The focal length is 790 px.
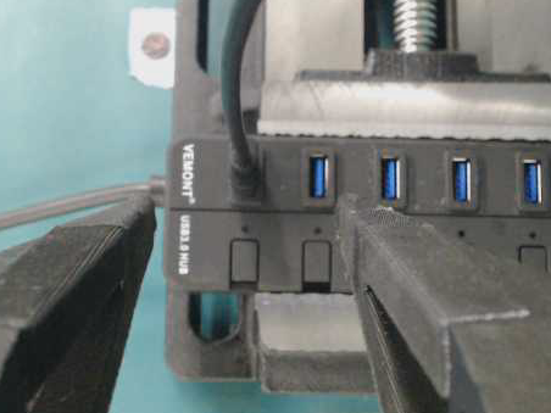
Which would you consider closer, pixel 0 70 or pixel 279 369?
pixel 279 369

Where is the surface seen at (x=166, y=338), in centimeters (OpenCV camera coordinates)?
(-3.6, 4.4, 26.4)

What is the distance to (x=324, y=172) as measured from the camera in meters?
0.229

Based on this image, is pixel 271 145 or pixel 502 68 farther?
pixel 502 68

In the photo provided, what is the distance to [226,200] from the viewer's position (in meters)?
0.225

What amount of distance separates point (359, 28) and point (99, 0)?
0.099 m

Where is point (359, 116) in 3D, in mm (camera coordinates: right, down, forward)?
(24, -26, 233)

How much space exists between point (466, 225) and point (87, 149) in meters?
0.137

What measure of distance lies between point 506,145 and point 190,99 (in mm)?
109

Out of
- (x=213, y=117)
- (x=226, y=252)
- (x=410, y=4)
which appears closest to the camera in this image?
(x=226, y=252)

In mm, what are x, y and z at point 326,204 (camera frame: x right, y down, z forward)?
(14, -1, 225)

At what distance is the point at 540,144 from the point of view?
0.762 feet

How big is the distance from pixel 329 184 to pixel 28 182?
11.7 cm

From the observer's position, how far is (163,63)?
28.8cm

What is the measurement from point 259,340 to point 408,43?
103 millimetres

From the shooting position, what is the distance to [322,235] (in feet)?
0.738

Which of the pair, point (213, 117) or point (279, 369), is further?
point (213, 117)

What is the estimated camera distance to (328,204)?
225 mm

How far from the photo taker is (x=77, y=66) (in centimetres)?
28.7

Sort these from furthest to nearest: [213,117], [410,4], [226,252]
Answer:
[213,117], [410,4], [226,252]

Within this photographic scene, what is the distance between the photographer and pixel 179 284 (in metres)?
0.222

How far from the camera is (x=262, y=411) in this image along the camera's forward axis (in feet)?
0.889

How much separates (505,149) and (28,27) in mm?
175
